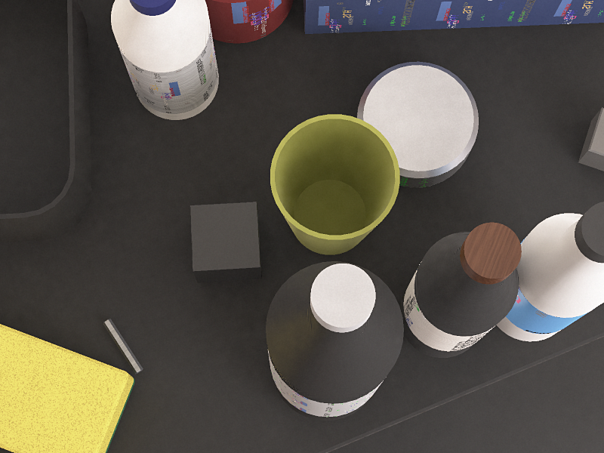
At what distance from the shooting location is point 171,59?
796 millimetres

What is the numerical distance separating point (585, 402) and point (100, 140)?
1.03 metres

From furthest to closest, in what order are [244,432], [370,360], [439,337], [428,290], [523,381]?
[523,381]
[244,432]
[439,337]
[428,290]
[370,360]

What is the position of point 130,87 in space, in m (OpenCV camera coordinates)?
(-0.124, -0.101, 0.920)

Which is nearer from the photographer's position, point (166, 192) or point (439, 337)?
point (439, 337)

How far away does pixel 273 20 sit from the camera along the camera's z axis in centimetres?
90.5

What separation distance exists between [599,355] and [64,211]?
108.6 cm

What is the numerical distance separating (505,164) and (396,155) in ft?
0.29

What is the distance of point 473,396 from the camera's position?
5.718 ft

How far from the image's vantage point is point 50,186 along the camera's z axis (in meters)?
0.90

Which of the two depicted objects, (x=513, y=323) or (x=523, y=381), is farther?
(x=523, y=381)

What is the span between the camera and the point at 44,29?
926mm

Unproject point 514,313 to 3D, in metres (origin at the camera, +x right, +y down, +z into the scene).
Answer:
(0.138, 0.056, 0.821)

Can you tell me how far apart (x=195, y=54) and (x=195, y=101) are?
8.2 centimetres

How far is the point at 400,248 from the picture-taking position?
2.941 ft

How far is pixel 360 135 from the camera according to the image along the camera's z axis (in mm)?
815

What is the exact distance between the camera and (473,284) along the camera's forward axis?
685 millimetres
